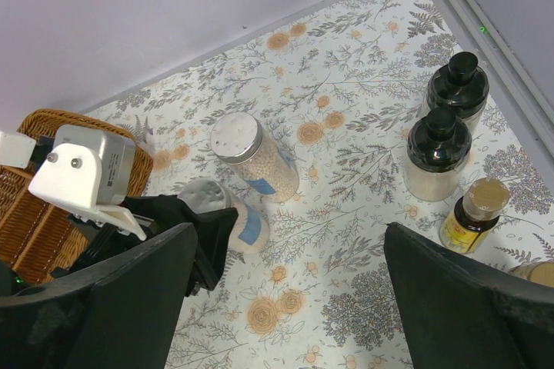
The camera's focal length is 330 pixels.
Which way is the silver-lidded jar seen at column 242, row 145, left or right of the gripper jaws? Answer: Left.
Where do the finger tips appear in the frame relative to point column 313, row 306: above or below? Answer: Above.
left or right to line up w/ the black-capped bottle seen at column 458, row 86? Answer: Right.
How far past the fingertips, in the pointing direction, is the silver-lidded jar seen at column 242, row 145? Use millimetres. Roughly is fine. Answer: 171 mm.
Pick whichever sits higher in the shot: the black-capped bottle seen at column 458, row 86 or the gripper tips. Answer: The black-capped bottle seen at column 458, row 86.
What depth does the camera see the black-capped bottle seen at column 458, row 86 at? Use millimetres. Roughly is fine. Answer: 331 mm.
